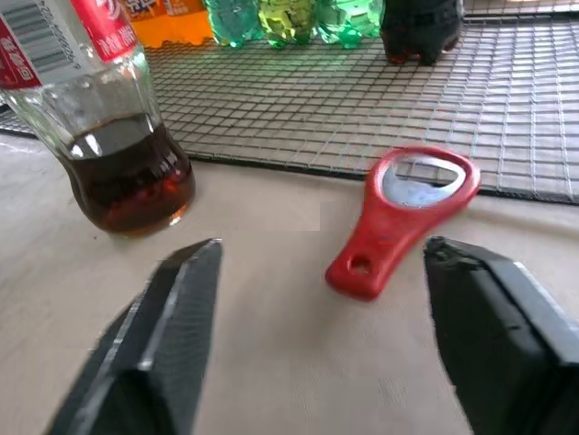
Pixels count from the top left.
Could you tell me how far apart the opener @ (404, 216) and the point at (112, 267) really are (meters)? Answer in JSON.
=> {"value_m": 0.136}
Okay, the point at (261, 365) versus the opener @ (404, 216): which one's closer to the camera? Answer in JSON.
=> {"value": "point at (261, 365)"}
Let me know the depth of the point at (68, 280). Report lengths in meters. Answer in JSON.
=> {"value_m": 0.169}
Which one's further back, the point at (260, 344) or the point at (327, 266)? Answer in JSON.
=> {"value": "point at (327, 266)"}
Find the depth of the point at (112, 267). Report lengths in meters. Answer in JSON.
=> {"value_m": 0.172}
